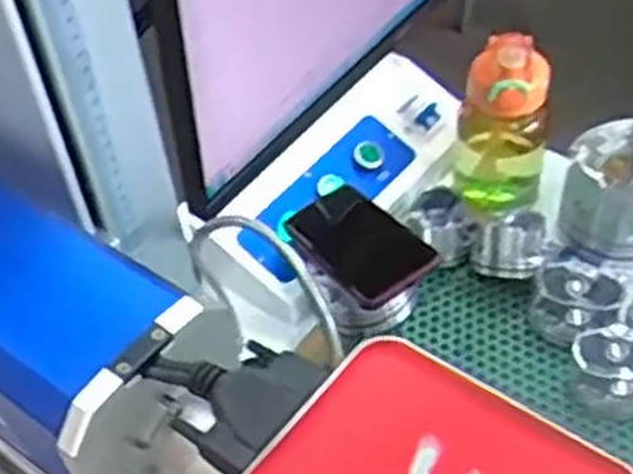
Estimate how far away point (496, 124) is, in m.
0.866
